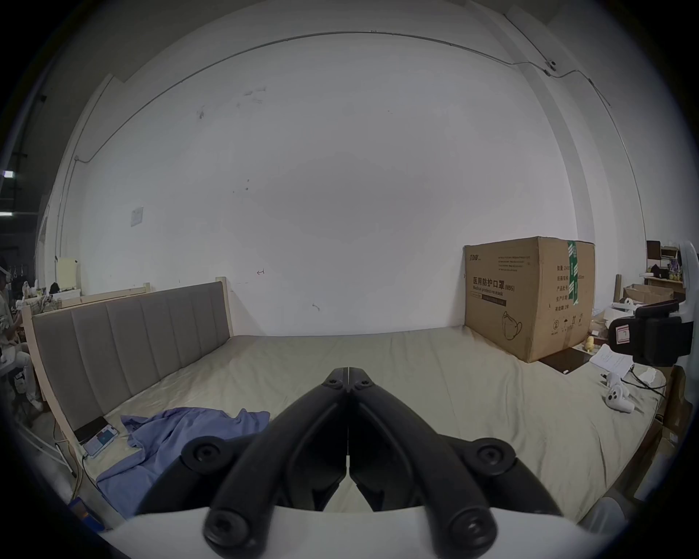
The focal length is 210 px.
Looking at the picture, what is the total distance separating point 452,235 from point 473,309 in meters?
0.465

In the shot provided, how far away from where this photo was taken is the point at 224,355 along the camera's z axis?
2.861 ft

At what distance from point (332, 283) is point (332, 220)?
1.205 ft

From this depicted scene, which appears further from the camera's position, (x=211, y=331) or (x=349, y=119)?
(x=349, y=119)

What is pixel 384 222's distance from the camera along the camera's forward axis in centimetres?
115.8

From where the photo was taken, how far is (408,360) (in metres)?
0.787

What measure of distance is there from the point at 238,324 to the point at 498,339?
1508 mm

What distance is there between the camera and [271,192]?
3.780ft

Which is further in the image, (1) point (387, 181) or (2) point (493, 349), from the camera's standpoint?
(1) point (387, 181)

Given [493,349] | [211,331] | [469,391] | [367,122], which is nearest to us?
[469,391]

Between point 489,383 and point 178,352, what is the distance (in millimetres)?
1246

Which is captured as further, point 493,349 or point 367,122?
point 367,122

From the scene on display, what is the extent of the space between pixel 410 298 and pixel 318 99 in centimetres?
152.0

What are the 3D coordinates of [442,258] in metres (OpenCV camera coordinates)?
(0.561, -0.132, 1.169)

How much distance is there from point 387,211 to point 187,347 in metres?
1.286

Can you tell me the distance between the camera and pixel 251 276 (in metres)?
1.195

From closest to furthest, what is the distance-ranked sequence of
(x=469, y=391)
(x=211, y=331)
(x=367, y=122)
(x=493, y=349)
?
(x=469, y=391)
(x=493, y=349)
(x=211, y=331)
(x=367, y=122)

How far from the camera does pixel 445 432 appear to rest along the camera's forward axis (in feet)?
1.218

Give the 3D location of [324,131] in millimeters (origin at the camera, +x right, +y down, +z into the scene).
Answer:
(-168, -966, 1116)

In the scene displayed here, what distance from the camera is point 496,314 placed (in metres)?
0.845

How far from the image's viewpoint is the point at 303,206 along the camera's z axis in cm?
115.8

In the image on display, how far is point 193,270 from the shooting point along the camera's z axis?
46.94 inches

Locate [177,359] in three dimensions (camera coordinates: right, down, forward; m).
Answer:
(-0.773, 0.353, 0.669)
